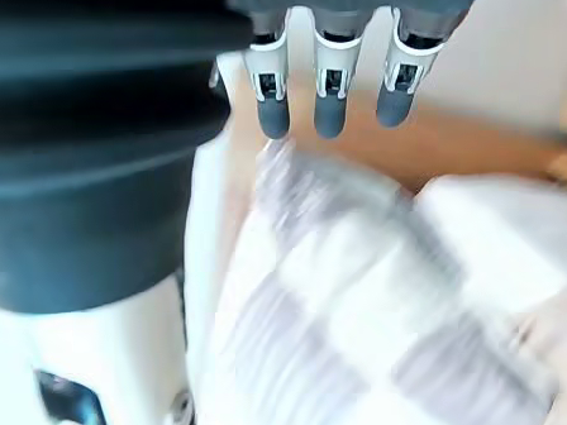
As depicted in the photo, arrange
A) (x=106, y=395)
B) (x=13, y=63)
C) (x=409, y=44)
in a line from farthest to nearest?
(x=409, y=44)
(x=106, y=395)
(x=13, y=63)

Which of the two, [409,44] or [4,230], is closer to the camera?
[4,230]

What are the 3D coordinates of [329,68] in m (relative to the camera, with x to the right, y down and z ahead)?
(0.020, -0.060, 0.162)

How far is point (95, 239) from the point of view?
0.06 m

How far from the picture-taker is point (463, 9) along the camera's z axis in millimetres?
82

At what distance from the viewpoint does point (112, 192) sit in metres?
0.06

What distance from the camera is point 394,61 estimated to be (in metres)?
0.14

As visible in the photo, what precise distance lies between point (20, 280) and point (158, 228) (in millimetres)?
23

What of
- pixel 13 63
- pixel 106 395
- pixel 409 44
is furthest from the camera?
pixel 409 44

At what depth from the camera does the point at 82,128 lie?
0.167 ft

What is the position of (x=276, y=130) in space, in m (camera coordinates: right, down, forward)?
(-0.003, -0.039, 0.185)

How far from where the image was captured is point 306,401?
403mm

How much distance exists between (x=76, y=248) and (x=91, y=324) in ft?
0.06

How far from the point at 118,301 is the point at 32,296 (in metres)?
0.01

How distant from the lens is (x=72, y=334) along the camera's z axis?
0.07 m

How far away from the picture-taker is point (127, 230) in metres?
0.07

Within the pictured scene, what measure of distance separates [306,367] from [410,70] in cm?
35.7

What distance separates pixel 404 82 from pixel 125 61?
126 millimetres

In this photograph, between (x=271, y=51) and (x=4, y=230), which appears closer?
(x=4, y=230)

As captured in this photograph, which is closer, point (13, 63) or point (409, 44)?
point (13, 63)

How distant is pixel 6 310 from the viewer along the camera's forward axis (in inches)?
2.74

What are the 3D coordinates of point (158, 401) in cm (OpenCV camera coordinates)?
(-2.9, 4.4, 8.9)
